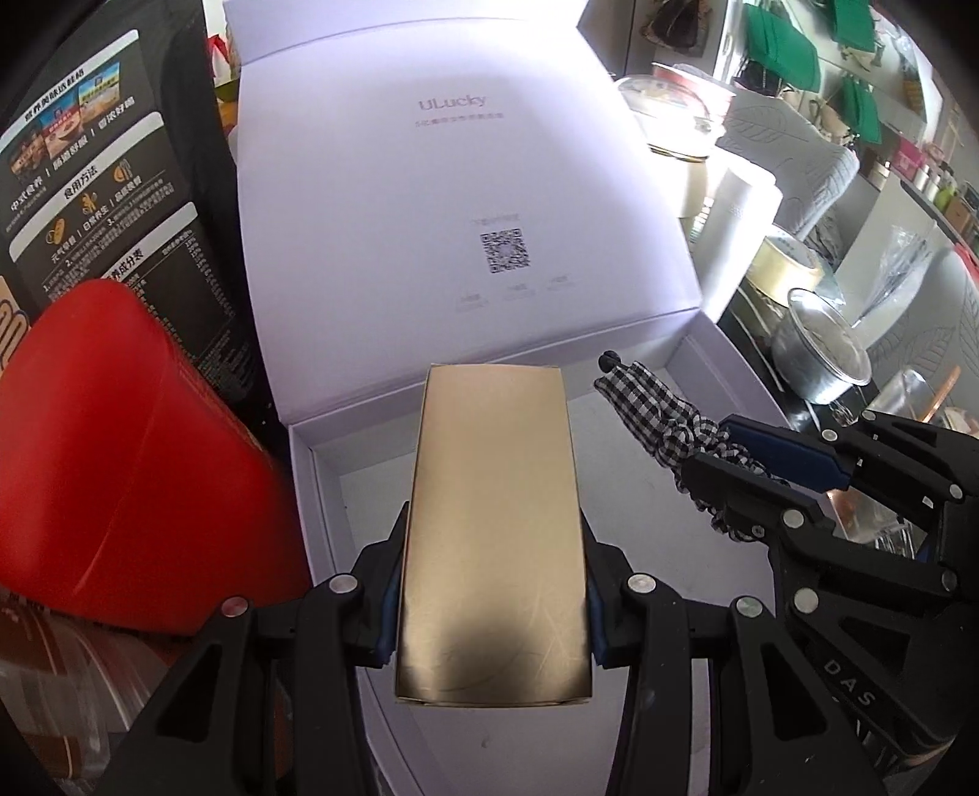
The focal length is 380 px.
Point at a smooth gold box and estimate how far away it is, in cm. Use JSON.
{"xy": [494, 620], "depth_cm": 7.6}
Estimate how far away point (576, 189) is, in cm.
15.8
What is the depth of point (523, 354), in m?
0.16
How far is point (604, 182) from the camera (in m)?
0.16
